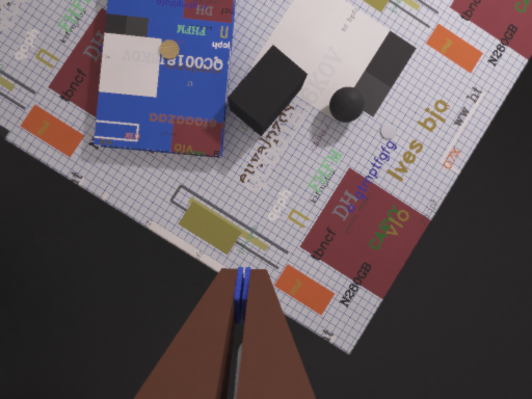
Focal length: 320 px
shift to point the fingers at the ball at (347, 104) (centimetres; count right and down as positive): [9.1, -0.4]
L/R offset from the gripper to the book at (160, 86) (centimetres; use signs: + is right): -11.8
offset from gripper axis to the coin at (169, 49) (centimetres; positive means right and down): [-10.8, -5.5]
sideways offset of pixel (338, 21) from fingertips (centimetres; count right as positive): 8.8
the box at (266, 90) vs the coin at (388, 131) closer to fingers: box
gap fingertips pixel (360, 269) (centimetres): 29.2
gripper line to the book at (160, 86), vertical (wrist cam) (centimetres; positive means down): -1.8
